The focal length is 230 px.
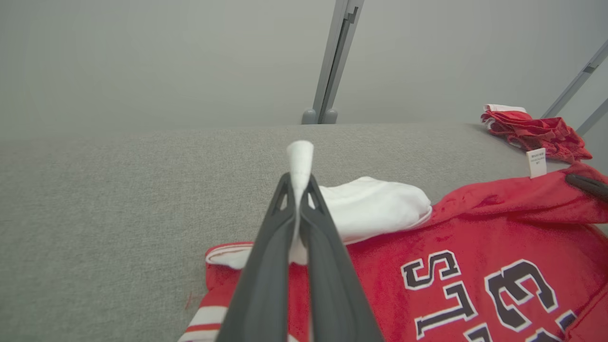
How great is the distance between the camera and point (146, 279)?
16.4cm

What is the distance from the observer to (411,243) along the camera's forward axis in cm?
20.8

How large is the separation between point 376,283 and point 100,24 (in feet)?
2.055

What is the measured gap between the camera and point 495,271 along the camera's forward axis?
7.76 inches

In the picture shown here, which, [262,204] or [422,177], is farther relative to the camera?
[422,177]

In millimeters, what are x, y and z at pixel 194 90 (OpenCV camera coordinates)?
(-263, -171, 556)

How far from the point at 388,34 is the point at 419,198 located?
22.95 inches

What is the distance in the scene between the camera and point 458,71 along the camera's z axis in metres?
0.733

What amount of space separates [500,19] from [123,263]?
38.73 inches

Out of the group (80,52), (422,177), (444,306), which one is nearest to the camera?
(444,306)

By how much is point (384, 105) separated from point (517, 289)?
2.098 ft

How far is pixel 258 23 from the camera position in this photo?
0.501 metres

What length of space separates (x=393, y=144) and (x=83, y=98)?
0.659 meters

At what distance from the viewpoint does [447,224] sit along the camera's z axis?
0.749ft

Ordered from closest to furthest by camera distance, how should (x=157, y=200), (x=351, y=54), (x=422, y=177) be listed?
(x=157, y=200)
(x=422, y=177)
(x=351, y=54)

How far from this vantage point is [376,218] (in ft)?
0.453

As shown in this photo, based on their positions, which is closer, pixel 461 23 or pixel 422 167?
pixel 422 167

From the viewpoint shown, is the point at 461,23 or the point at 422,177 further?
the point at 461,23

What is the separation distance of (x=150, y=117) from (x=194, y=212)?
0.476 meters

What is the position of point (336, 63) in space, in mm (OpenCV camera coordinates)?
(87, -264, 621)

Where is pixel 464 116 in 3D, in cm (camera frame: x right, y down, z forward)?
(62.5, -17.4, 88.9)

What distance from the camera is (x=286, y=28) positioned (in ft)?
1.716

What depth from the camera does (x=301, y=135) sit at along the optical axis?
0.352m
